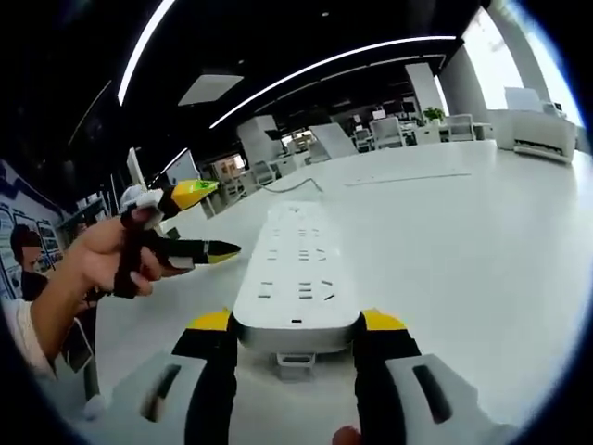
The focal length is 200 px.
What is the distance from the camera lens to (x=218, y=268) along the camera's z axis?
0.887ft

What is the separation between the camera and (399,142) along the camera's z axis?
240.8 centimetres

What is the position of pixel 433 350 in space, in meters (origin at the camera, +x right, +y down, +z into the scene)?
(0.081, 0.074, 0.075)

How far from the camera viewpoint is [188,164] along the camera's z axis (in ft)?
6.918

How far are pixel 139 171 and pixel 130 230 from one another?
345.0 cm

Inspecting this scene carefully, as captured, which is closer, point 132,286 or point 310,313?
point 310,313

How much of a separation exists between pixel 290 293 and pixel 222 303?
0.119 meters

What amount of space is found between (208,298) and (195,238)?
308mm

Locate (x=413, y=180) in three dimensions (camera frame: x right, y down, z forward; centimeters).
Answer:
(24.2, -9.3, 34.1)

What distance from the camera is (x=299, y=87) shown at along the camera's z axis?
4.370 metres

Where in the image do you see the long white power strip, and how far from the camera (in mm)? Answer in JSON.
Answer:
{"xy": [296, 269], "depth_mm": 133}

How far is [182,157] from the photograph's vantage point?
2121mm

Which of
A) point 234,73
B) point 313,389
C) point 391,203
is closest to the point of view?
point 313,389

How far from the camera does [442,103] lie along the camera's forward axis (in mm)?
3260

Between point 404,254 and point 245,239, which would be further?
point 245,239

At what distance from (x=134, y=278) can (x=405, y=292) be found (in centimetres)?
26.7

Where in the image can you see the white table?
[482,250]

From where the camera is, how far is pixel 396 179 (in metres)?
0.377

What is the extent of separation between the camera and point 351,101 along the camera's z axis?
4603mm
